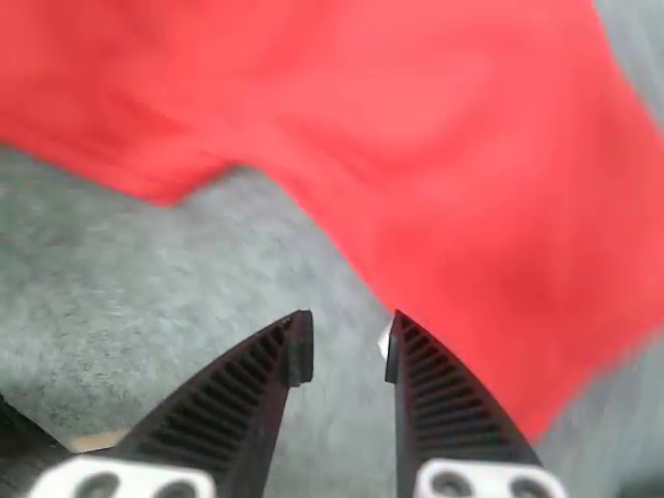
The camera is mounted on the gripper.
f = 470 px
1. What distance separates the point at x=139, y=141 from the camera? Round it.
The depth is 20 centimeters.
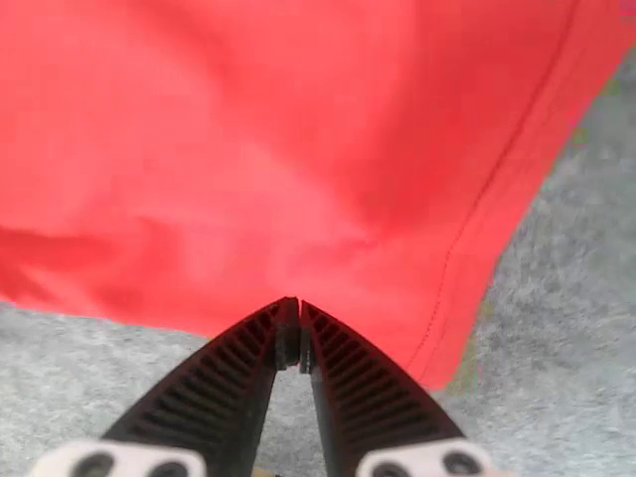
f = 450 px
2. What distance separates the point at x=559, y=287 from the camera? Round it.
The depth is 17 centimeters.
